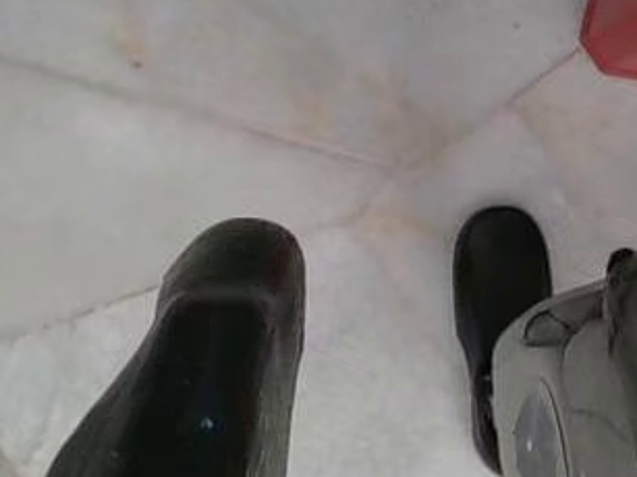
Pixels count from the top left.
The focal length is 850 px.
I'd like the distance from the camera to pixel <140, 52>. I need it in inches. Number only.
25.4
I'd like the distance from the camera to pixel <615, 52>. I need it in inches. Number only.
21.7
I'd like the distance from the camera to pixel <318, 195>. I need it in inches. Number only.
25.3
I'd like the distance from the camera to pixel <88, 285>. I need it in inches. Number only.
26.2
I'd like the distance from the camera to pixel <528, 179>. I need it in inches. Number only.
24.6
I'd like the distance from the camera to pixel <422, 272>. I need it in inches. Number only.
25.2
